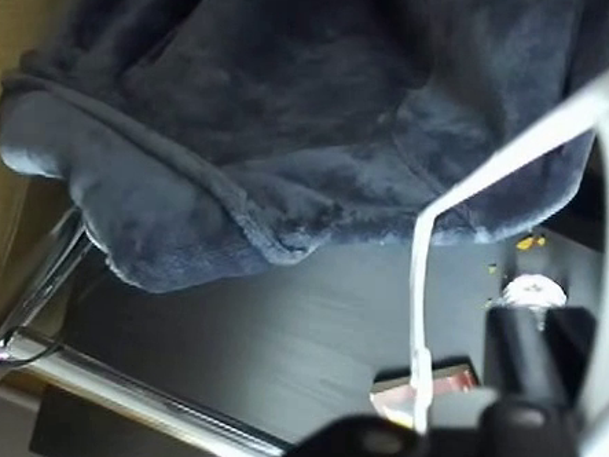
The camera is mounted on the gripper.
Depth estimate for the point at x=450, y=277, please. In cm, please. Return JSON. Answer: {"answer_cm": 94.3}
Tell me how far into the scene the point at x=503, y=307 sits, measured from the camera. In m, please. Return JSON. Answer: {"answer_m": 0.160}
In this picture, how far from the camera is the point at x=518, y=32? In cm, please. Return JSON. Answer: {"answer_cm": 62.2}
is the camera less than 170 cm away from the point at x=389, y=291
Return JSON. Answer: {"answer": true}
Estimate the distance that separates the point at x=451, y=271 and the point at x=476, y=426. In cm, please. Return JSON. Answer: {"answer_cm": 82.3}
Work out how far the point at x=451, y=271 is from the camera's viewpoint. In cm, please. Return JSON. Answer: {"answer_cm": 93.9}
